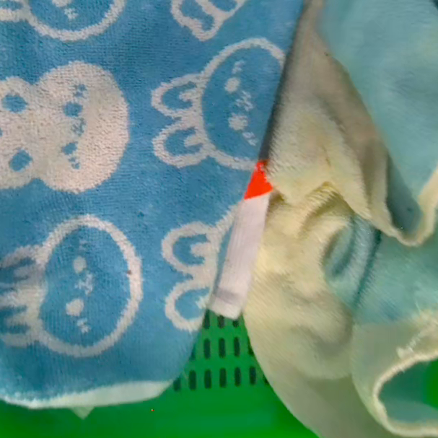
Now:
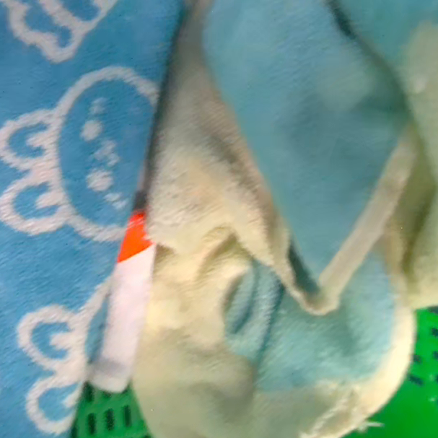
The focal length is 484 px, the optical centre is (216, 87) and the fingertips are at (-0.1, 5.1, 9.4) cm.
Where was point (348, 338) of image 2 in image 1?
out of view
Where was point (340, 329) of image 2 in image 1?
[434, 256]
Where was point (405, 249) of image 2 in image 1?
out of view
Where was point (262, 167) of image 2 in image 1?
[370, 110]
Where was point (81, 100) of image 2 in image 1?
[224, 64]
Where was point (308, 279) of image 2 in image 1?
[407, 206]
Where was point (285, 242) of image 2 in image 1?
[382, 190]
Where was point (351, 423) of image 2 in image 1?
out of view
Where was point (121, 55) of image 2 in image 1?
[257, 30]
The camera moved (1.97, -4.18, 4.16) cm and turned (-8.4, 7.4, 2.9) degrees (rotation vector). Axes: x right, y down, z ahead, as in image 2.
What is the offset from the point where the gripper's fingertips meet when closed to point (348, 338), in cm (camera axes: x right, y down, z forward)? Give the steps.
Same point in image 1: out of view, so can't triangulate
Depth ≈ 14.2 cm
Right of the camera ≈ 3.9 cm
Down from the camera ≈ 6.8 cm
Offset = (right, down, depth) - fingertips = (3.9, 6.8, 14.2) - (-0.1, 5.1, 9.4) = (4.0, 1.7, 4.8) cm
Would the fingertips close on that exact spot? no
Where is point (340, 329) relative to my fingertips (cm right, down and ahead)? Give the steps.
Same point in image 1: (434, 256)
Lens distortion: small
With the camera's turn undone = (434, 256) rotated by (8.4, -7.4, -2.9) degrees = (362, 165)
Shift in y = 165 - 329 = -164 px
Pixels from centre = 165 - 87 = 78 px
Depth = (focal length * move down - pixels from centre * move ahead) / shift = (484 * (-4.18) - 78 * 4.16) / (-164) = (-2023.12 - 324.48) / (-164) = -2347.6 / (-164) = 14.3 cm
Right of the camera ≈ 3.7 cm
Down from the camera ≈ 6.6 cm
Offset = (right, down, depth) - fingertips = (3.7, 6.6, 14.3) - (-0.1, 5.1, 9.4) = (3.8, 1.5, 4.9) cm
Would the fingertips close on that exact spot? no
